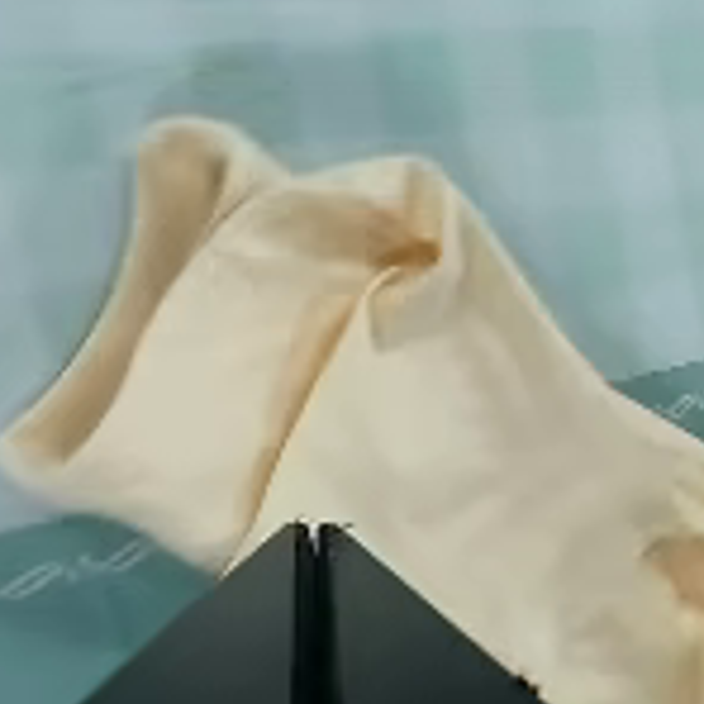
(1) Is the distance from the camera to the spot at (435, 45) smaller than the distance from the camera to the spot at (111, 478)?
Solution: no
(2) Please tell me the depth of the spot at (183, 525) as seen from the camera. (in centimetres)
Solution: 39.9 cm
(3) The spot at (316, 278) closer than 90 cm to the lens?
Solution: yes
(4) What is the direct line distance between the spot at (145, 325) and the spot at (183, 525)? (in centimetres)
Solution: 7.1 cm
